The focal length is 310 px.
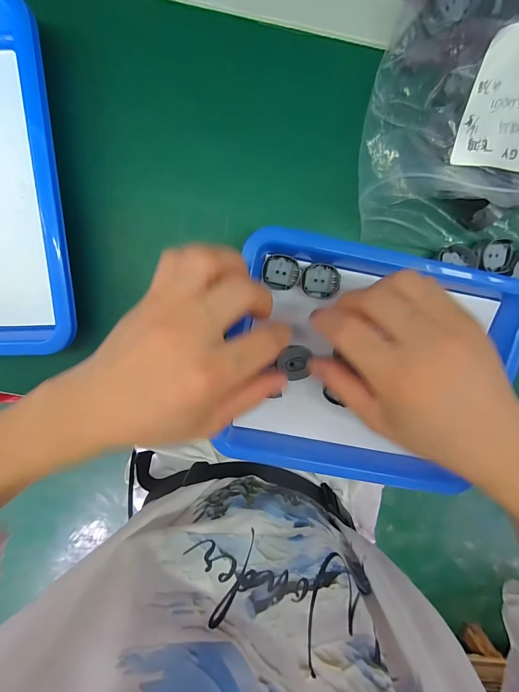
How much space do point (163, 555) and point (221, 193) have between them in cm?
26.2

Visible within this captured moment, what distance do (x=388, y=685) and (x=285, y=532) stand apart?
0.10m

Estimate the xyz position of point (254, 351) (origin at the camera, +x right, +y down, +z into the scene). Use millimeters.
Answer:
(-2, 3, 165)

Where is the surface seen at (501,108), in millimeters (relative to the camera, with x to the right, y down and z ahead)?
(125, -123, 163)

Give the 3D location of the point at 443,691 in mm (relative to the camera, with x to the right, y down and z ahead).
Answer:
(104, 196, 179)

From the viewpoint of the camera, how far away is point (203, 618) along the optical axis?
19.4cm

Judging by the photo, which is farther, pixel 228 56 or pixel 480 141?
pixel 228 56

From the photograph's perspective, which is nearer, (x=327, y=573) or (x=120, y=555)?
(x=120, y=555)

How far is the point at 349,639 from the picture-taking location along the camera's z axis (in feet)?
0.64

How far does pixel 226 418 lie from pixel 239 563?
0.12m

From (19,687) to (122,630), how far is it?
0.04 metres

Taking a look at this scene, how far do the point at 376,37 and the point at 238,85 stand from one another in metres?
0.09

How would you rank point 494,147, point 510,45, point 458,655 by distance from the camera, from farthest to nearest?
1. point 458,655
2. point 494,147
3. point 510,45

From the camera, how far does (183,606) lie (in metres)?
0.20

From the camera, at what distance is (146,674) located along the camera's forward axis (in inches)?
6.18

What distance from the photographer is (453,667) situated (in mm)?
194

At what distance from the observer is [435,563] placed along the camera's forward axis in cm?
110.3

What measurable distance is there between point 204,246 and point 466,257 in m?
0.20

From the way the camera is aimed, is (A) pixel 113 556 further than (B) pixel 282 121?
No

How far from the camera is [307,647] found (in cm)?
19.1

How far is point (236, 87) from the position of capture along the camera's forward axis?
8.57 inches

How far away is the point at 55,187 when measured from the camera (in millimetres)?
203

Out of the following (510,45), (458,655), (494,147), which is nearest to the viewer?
(510,45)
